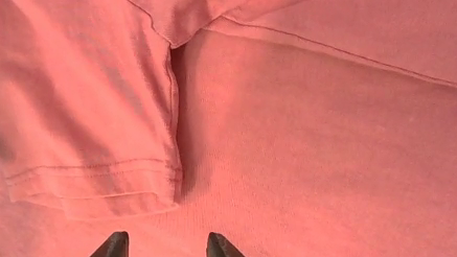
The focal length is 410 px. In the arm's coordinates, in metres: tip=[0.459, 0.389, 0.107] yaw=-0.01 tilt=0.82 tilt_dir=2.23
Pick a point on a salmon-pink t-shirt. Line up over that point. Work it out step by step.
Salmon-pink t-shirt: at (282, 92)
Where the gripper would land: (260, 186)
Error right in the picture ≈ 0.010 m
Error up in the picture ≈ 0.049 m
Picture right, in the arm's axes = (cos(yaw), sin(yaw)) = (cos(-0.01), sin(-0.01)) = (1.000, -0.010)
Picture up, in the arm's axes = (-sin(yaw), cos(yaw)) = (0.010, 1.000)
Move = error right × picture right + error up × picture up = 0.010 × (1.000, -0.010) + 0.049 × (0.010, 1.000) = (0.010, 0.049) m
Target = tip + move = (0.459, 0.389) + (0.010, 0.049) = (0.469, 0.438) m
Length of the move = √(0.010² + 0.049²) = 0.050 m
Lined up before the move (within 0.02 m)? 0.050 ≥ 0.02, so no
